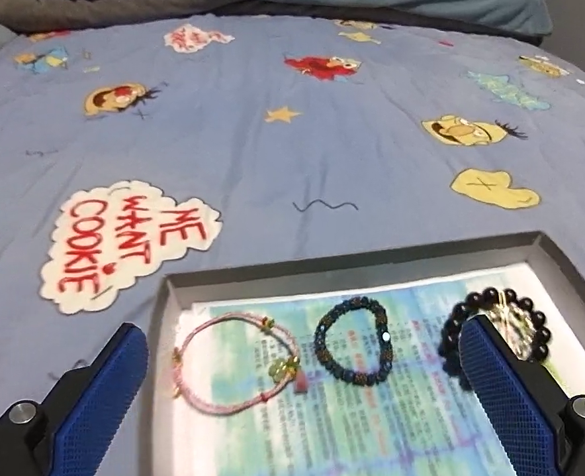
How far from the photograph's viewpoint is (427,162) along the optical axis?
42.9cm

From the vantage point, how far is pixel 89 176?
38.5 centimetres

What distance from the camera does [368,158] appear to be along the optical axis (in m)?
0.433

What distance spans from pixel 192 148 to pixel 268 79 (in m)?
0.233

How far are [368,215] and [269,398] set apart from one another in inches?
7.48

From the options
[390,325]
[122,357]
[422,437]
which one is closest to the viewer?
[122,357]

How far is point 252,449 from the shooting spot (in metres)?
0.205

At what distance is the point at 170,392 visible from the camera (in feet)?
0.741

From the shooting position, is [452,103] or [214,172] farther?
[452,103]

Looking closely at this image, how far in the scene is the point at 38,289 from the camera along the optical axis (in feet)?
0.893

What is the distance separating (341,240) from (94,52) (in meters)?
0.672

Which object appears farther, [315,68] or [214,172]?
[315,68]

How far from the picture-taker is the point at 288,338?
261mm

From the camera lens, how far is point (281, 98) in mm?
545

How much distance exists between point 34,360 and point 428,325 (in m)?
0.273

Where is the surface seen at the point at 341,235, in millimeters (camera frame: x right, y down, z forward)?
(41, -2, 337)

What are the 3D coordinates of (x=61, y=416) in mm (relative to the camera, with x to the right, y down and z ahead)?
(-48, 37, 68)

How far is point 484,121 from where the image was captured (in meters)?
0.524

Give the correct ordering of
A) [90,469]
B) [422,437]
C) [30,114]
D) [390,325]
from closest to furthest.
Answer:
[90,469]
[422,437]
[390,325]
[30,114]

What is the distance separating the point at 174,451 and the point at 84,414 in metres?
0.154

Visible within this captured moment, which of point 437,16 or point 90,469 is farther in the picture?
point 437,16

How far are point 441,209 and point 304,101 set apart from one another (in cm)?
27.2

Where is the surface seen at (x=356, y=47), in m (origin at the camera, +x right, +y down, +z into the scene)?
(0.128, -0.383, 0.754)
